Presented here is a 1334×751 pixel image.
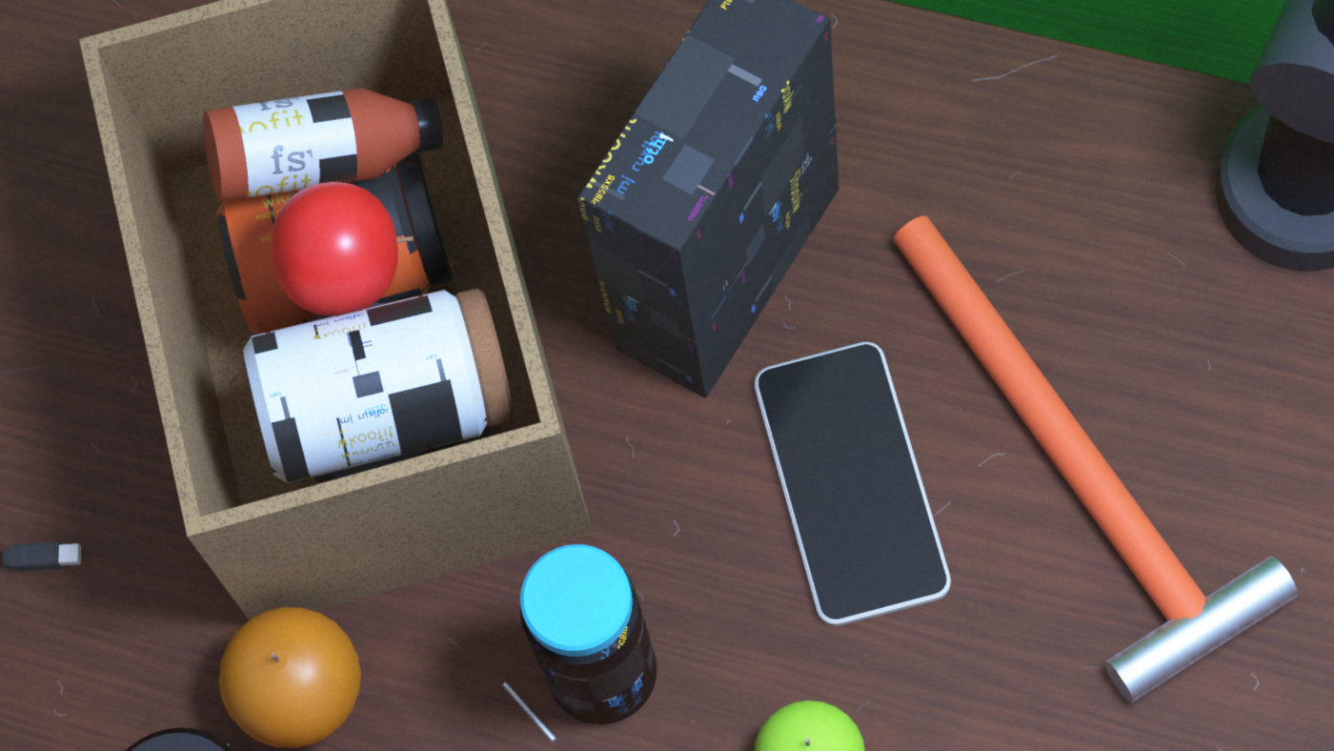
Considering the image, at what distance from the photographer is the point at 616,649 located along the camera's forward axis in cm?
154.8

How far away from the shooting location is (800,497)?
170.0cm

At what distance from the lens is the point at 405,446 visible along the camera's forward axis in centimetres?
160.3

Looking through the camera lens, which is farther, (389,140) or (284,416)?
(389,140)

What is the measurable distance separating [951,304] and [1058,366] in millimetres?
72

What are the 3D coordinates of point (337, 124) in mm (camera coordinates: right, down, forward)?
(-183, -139, 1664)

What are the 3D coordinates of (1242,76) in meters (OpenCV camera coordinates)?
(0.411, -0.214, 2.144)

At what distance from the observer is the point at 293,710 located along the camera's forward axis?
1.622 m

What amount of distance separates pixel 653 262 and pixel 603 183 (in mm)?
53

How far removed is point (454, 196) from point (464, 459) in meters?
0.282

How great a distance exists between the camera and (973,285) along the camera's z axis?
1.723 m

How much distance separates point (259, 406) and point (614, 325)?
23.1cm

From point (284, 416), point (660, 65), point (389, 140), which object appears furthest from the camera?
point (660, 65)

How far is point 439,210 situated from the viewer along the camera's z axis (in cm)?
178.7

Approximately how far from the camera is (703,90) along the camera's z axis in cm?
156.2

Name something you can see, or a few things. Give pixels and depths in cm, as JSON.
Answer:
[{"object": "hammer", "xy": [1098, 487], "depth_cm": 167.1}]

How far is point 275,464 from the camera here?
1590 millimetres
